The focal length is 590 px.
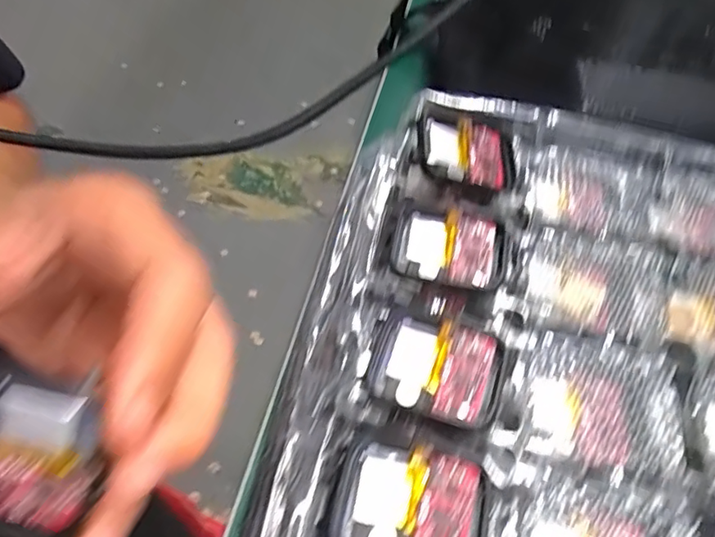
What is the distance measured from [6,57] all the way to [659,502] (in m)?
0.395

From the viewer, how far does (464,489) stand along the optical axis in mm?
170

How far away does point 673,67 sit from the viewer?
36.7 cm

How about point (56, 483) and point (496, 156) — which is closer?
point (56, 483)

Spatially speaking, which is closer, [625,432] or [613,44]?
[625,432]

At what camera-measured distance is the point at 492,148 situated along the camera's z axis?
254mm

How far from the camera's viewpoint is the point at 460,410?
0.617ft

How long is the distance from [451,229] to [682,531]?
12.4 centimetres

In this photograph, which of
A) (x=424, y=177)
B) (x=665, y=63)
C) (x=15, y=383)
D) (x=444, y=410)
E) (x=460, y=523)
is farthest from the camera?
(x=665, y=63)

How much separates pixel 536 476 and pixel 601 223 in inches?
4.55

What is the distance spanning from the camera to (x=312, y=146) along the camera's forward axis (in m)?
1.401

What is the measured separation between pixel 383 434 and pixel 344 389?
2.0cm

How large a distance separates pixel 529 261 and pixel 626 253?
0.041m

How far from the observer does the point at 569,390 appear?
0.675ft

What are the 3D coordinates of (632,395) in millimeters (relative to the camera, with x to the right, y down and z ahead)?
(94, 43, 200)

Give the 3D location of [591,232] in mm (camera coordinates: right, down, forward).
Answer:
(96, -15, 243)

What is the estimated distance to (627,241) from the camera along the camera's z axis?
24.1cm

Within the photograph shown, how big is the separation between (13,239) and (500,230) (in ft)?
0.543

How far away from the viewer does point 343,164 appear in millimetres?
1382

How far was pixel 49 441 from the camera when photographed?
0.448ft

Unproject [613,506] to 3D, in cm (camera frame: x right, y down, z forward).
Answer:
(7.7, 7.1, 17.6)

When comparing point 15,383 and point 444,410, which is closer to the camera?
point 15,383

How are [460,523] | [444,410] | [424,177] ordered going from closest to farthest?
[460,523], [444,410], [424,177]
